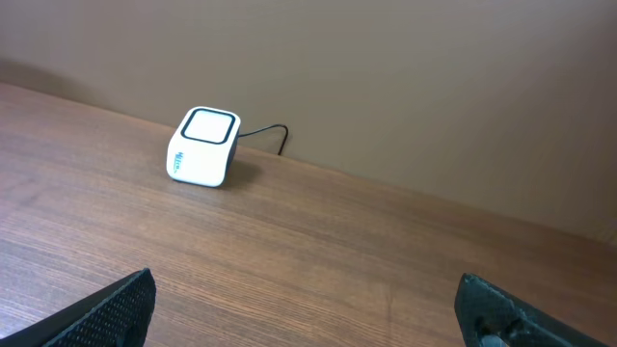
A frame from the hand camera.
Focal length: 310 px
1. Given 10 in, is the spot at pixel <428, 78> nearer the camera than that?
No.
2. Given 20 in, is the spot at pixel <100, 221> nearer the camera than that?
Yes.
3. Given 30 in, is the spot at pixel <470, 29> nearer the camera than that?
Yes.
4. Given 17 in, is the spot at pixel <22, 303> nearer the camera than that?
Yes.
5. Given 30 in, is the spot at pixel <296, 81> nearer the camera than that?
Yes.
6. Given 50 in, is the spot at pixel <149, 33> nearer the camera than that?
Yes.
